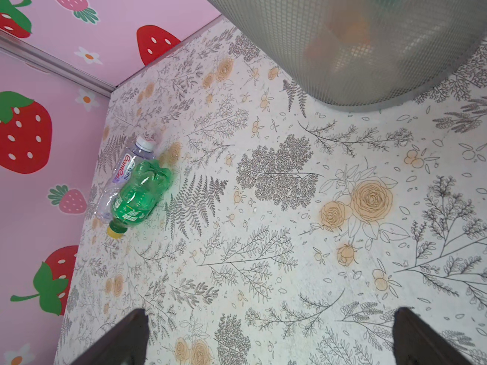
1. Before I go further, how long is the green bottle at 136,201 in centimeters? A rough figure will do.
16 cm
2. How far is the white cap from me, looking through this camera in centimeters? A rough figure will do.
48 cm
3. Give me the depth of the green bottle at 136,201. [centimeters] A rough figure will do.
43 cm
